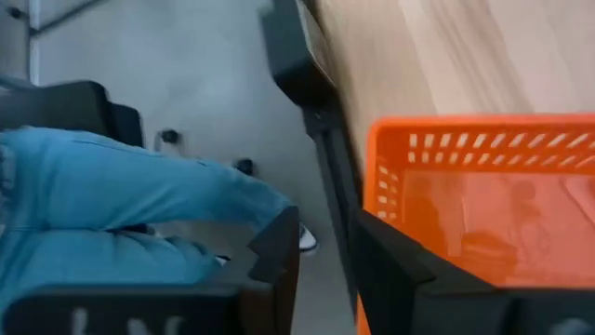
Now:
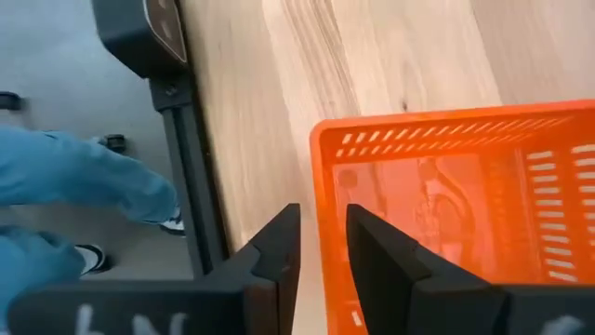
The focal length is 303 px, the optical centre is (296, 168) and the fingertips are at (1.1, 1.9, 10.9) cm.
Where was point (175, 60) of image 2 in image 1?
[328, 85]
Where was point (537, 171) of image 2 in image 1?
out of view
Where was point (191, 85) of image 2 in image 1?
[338, 107]
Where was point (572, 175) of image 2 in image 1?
out of view
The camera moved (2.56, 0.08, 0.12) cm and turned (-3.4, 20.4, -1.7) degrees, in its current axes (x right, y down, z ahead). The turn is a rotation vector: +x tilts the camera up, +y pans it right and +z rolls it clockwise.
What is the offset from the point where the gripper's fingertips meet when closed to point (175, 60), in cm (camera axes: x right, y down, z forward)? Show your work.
Match in image 1: (328, 85)
Lens distortion: small
Without the rotation = (328, 85) rotated by (3.4, -20.4, 1.7) degrees = (221, 62)
Shift in x = 221 - 175 = 46 px
Pixels from centre = 221 - 296 = -75 px
Depth = (focal length · move right - pixels from centre · move ahead) / shift = (303 · 2.56 - (-75) · 0.12) / 46 = (775.68 - (-9)) / 46 = 784.68 / 46 = 17.1 cm
Right of the camera = (x - centre x) · depth / focal length = (175 - 296) · 17.1 / 303 = -6.8 cm
Down from the camera = (y - centre y) · depth / focal length = (60 - 168) · 17.1 / 303 = -6.1 cm
From the fingertips = (right, down, depth) - fingertips = (-6.8, -6.1, 17.1) - (1.1, 1.9, 10.9) = (-7.9, -8.0, 6.2) cm
If I closed now, would that point be between the fingertips? no
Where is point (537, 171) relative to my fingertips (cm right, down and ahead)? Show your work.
Match in image 1: out of view, so can't triangulate
Estimated depth ≈ 18.2 cm
Right of the camera ≈ 14.7 cm
Down from the camera ≈ 0.2 cm
From the fingertips = (right, down, depth) - fingertips = (14.7, 0.2, 18.2) - (1.1, 1.9, 10.9) = (13.6, -1.7, 7.3) cm
If I closed now, would that point be between the fingertips? no
